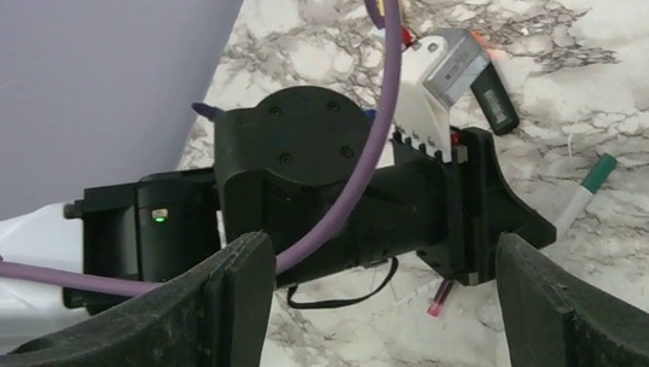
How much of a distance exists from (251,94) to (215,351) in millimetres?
613

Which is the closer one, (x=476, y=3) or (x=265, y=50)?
(x=476, y=3)

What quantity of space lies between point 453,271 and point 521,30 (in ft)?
0.82

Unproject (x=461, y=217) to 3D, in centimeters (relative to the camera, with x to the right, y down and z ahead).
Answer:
(8.1, 2.1, 30.4)

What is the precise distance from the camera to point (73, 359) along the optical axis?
6.8 centimetres

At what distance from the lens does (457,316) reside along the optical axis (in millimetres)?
418

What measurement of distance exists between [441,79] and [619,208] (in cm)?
17.9

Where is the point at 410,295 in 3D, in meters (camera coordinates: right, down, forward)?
(0.076, 0.098, 0.454)

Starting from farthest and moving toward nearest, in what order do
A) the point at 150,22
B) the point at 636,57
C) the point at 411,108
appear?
1. the point at 150,22
2. the point at 636,57
3. the point at 411,108

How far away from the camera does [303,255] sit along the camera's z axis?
250 mm

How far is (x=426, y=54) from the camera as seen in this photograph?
283 mm

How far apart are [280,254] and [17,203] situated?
0.57 m

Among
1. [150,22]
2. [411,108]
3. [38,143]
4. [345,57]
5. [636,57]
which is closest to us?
[411,108]

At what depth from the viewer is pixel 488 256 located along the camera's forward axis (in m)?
0.32

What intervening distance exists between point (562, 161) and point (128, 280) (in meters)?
0.31

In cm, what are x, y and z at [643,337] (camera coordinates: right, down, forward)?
(4.5, 2.2, 6.9)

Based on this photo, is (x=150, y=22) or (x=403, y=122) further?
(x=150, y=22)

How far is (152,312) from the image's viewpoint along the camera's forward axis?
0.310 ft

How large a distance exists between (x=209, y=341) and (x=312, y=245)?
0.14m

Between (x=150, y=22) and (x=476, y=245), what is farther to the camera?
(x=150, y=22)

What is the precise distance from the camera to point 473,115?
458mm

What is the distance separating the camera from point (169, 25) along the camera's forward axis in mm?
776

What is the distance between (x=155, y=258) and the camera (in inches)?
10.66
